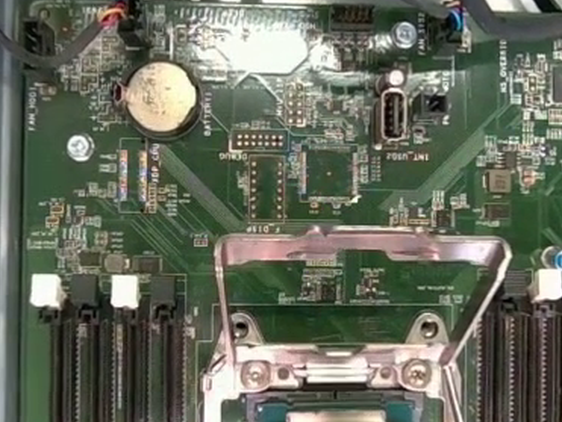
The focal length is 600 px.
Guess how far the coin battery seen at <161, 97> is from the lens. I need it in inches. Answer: 6.8 inches
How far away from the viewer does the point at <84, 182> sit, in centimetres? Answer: 17.6 centimetres
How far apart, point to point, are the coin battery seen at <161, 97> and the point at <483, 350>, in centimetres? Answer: 11.9 centimetres
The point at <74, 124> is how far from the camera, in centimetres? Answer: 17.7 centimetres
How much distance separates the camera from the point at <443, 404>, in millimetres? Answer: 174 millimetres
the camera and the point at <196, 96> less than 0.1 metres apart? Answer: nope
